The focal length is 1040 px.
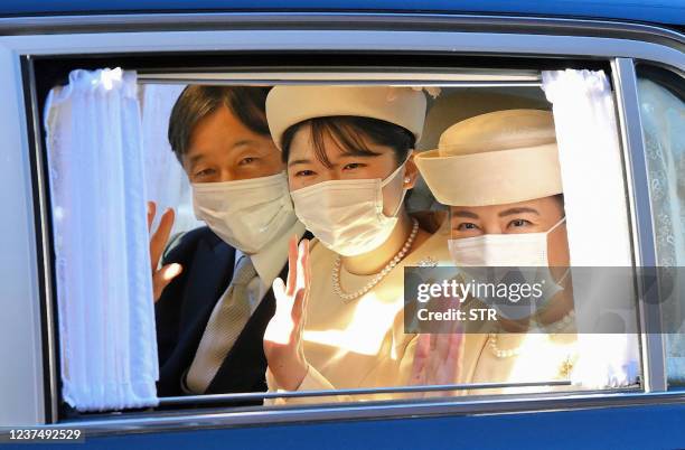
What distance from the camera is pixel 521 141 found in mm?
2664

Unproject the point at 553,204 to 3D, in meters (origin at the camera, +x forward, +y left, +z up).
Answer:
(2.59, -0.52, 0.05)

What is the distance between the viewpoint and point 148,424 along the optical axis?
84.5 inches

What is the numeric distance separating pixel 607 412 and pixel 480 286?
464 mm

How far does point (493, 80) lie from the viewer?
2.39m

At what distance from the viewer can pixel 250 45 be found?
2.24 m

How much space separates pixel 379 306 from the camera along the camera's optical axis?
2.82 m

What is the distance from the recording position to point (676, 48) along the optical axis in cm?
242

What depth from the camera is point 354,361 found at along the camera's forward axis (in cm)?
271

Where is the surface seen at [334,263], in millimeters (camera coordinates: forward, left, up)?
(2836, 23, -105)

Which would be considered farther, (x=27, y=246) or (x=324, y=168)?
(x=324, y=168)

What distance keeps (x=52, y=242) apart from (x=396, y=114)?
0.99 metres

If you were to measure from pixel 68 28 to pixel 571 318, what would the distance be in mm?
1324

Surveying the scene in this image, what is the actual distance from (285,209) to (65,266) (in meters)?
0.82

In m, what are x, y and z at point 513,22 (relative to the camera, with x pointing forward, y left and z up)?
(2.33, -0.38, 0.45)

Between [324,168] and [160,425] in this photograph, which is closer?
[160,425]

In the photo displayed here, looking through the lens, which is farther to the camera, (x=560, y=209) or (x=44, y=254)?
(x=560, y=209)

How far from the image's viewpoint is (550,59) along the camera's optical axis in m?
2.38

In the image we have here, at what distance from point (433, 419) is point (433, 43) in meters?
0.82

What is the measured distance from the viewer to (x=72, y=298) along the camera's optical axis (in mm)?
2164

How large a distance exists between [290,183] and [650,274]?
0.98 meters
